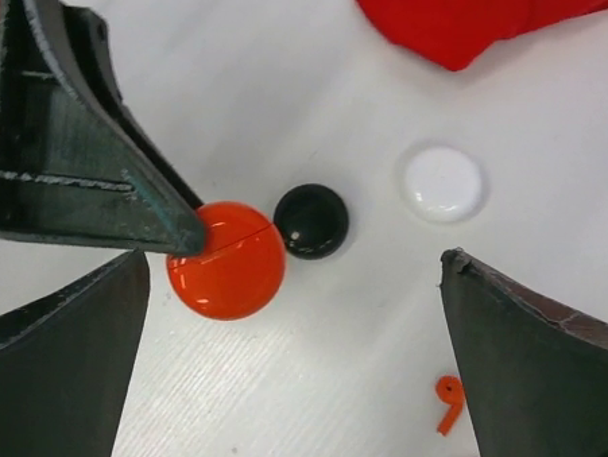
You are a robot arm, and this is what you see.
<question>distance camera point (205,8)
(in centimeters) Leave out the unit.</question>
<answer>41.1</answer>
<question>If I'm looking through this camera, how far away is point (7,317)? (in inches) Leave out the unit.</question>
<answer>3.8</answer>
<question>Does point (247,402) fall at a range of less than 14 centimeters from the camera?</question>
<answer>no</answer>
